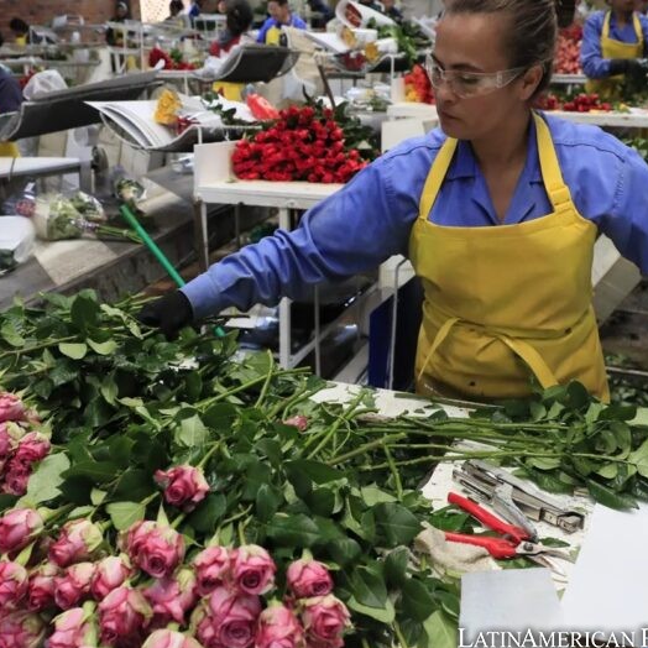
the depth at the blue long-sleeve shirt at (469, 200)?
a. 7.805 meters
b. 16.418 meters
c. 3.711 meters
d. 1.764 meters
d. 1.764 meters
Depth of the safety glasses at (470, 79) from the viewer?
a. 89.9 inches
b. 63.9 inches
b. 63.9 inches
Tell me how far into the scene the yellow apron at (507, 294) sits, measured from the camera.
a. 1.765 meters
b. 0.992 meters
a. 1.765 meters
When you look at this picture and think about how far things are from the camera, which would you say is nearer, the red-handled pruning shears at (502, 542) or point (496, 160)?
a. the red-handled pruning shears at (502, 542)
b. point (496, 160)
a. the red-handled pruning shears at (502, 542)
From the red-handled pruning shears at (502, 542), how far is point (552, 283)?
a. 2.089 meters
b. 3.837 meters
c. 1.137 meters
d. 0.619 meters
d. 0.619 meters
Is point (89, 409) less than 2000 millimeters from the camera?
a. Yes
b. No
a. Yes
